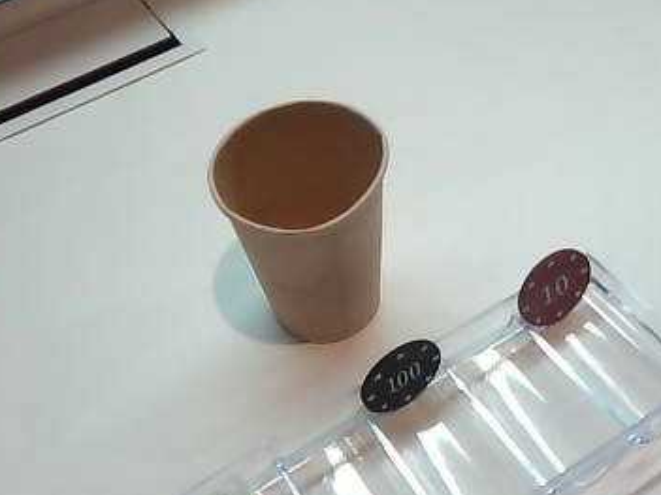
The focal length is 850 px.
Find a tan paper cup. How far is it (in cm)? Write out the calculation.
Pixel: (300, 168)
Opposite edges: (289, 330), (301, 103)
Size in the image = √((301 - 289)² + (330 - 103)²) = 227 px
Real size ≈ 10.3 cm
Depth = focal length × real size / size in the image = 850 × 10.3 / 227 = 38.6 cm
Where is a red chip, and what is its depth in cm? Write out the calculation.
Pixel: (556, 285)
Opposite edges: (524, 316), (584, 256)
Size in the image = √((584 - 524)² + (316 - 256)²) = 85 px
Real size ≈ 3.7 cm
Depth = focal length × real size / size in the image = 850 × 3.7 / 85 = 37.0 cm
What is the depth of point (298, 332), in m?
0.389
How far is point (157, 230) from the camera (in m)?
0.453
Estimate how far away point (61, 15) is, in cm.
61.0
